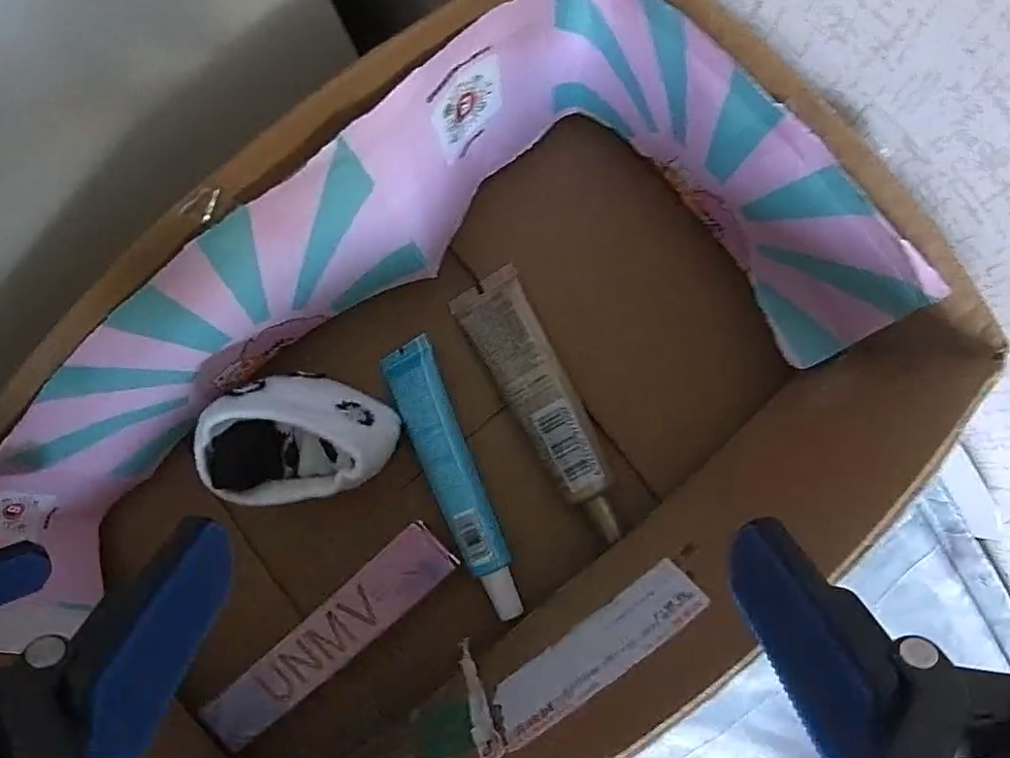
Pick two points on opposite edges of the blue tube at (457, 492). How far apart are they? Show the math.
Physical size ≈ 11.2 cm
Edges: (402, 346), (505, 620)
Apparent size = √((505 - 402)² + (620 - 346)²) = 293 px
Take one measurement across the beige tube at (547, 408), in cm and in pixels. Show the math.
Physical size ≈ 2.5 cm
Edges: (518, 423), (577, 395)
Apparent size = √((577 - 518)² + (423 - 395)²) = 65 px
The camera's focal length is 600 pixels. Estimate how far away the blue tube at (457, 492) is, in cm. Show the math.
Depth = focal length · physical size / apparent size = 600 · 11.2 / 293 = 22.9 cm
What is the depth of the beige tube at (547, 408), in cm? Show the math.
Depth = focal length · physical size / apparent size = 600 · 2.5 / 65 = 23.1 cm
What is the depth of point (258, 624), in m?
0.22
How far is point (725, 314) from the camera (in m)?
0.23
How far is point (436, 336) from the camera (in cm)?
23.8
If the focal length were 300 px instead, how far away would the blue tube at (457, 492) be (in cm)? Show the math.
Depth = focal length · physical size / apparent size = 300 · 11.2 / 293 = 11.5 cm
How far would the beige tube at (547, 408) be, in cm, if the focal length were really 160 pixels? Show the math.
Depth = focal length · physical size / apparent size = 160 · 2.5 / 65 = 6.2 cm
